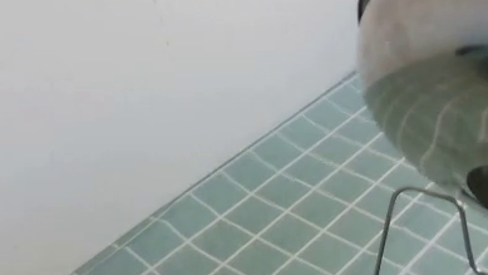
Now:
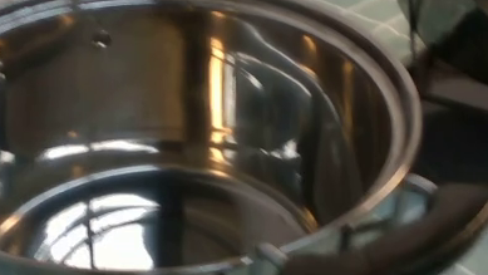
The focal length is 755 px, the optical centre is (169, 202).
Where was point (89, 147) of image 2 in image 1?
out of view
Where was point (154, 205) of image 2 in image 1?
out of view
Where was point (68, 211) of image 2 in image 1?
out of view
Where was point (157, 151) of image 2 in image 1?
out of view
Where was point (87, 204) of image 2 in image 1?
out of view
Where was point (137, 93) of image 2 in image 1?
out of view
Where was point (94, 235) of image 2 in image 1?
out of view
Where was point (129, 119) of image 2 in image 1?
out of view
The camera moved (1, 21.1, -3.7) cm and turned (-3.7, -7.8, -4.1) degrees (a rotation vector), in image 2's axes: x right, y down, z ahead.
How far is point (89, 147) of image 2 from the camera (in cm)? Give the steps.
Same point in image 1: out of view, so can't triangulate
Estimated depth ~ 46.5 cm
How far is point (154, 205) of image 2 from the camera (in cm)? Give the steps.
Same point in image 1: out of view, so can't triangulate
Estimated depth ~ 47.1 cm
